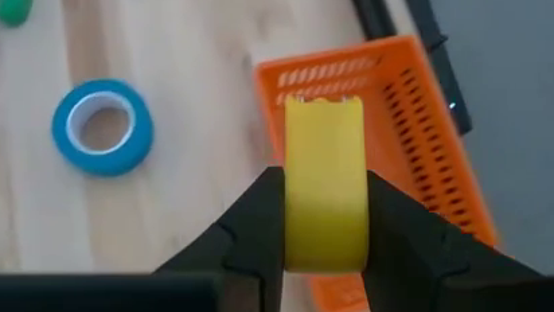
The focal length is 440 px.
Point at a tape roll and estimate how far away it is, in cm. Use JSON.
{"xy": [97, 96], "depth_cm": 28.8}
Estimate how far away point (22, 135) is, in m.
0.30
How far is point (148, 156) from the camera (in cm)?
30.3
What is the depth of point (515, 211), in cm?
121.1
